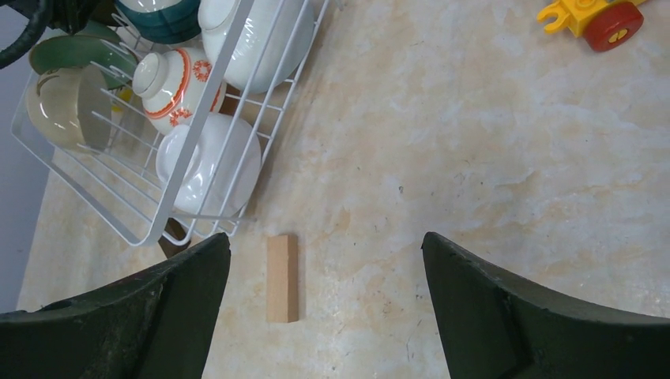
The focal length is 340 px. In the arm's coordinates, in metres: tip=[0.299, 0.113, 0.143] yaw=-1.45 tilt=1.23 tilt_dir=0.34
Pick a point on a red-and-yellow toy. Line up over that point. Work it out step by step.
Red-and-yellow toy: at (606, 20)
Spot straight below the gripper: (420, 263)
Offset right in the picture ~ 0.134 m
Offset up in the picture ~ 0.133 m
Picture right, in the arm's axes = (cos(yaw), sin(yaw)) = (cos(-1.45), sin(-1.45)) = (0.121, -0.993)
Picture up, in the arm's axes = (-sin(yaw), cos(yaw)) = (0.993, 0.121)
Move = offset right * picture right + offset up * picture up = 0.134 * (0.121, -0.993) + 0.133 * (0.993, 0.121) = (0.148, -0.117) m
Goal = tip + move = (0.299, 0.113) + (0.148, -0.117) = (0.447, -0.004) m
Length of the move = sqrt(0.148**2 + (-0.117)**2) = 0.189 m
Lined up already (within 0.02 m)? 0.189 >= 0.02, so no
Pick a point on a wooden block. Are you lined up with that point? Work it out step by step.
Wooden block: at (282, 244)
Spot straight below the gripper: (420, 263)
Offset right in the picture ~ -0.121 m
Offset up in the picture ~ 0.022 m
Picture right, in the arm's axes = (cos(yaw), sin(yaw)) = (cos(-1.45), sin(-1.45)) = (0.121, -0.993)
Picture up, in the arm's axes = (-sin(yaw), cos(yaw)) = (0.993, 0.121)
Move = offset right * picture right + offset up * picture up = -0.121 * (0.121, -0.993) + 0.022 * (0.993, 0.121) = (0.007, 0.123) m
Goal = tip + move = (0.299, 0.113) + (0.007, 0.123) = (0.306, 0.236) m
Length of the move = sqrt(0.007**2 + 0.123**2) = 0.123 m
Lined up (within 0.02 m)? 0.123 >= 0.02, so no
